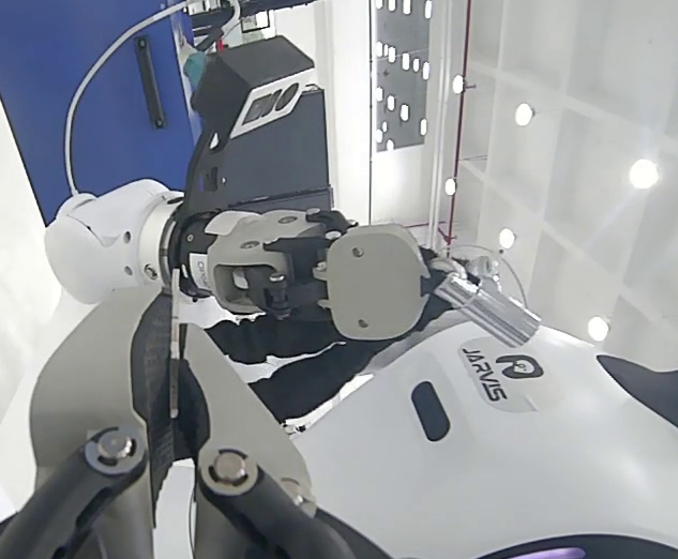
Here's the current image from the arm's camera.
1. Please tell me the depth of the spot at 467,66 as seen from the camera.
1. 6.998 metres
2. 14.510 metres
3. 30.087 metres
1
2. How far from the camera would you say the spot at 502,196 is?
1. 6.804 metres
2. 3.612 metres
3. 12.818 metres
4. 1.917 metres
1
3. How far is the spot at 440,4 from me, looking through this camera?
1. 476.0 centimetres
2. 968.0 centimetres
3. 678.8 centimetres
3
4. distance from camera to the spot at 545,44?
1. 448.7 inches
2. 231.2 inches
2
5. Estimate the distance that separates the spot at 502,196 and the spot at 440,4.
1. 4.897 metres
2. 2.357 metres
2
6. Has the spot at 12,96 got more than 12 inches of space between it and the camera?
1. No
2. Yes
2
